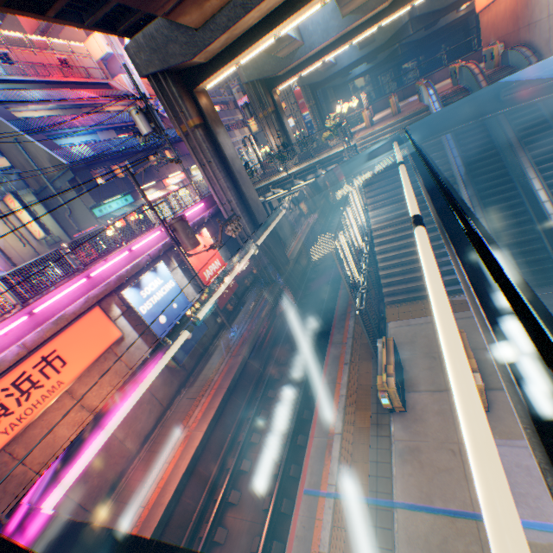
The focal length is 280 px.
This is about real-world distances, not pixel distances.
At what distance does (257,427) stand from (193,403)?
3198mm

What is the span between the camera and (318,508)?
7.00m

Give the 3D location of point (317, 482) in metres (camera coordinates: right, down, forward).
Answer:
(1.12, 5.60, 7.52)

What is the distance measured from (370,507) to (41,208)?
27349mm

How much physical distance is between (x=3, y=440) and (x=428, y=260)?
38.6 feet

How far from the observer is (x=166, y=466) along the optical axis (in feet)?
33.5

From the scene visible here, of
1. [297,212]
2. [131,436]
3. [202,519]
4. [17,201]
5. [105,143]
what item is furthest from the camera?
[297,212]

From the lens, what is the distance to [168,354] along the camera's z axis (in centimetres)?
325

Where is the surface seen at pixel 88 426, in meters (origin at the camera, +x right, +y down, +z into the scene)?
(-1.63, 1.30, 2.39)

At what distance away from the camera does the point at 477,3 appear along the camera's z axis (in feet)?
55.2

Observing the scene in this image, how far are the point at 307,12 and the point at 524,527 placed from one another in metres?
18.9

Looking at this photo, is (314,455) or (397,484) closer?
(397,484)

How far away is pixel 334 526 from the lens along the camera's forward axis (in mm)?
6527

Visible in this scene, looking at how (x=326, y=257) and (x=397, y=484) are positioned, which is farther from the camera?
(x=326, y=257)

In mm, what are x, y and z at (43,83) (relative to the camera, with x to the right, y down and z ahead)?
(-23068, -19131, 27391)

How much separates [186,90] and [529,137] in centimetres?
1695

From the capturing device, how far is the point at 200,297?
3887 millimetres

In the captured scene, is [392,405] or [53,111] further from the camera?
[53,111]

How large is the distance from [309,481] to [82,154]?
27370mm

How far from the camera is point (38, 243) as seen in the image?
2066 centimetres

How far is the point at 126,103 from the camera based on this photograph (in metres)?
32.3

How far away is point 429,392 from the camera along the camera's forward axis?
8.21 meters

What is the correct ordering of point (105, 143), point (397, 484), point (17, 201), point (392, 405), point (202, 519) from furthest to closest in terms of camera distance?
point (105, 143), point (17, 201), point (202, 519), point (392, 405), point (397, 484)
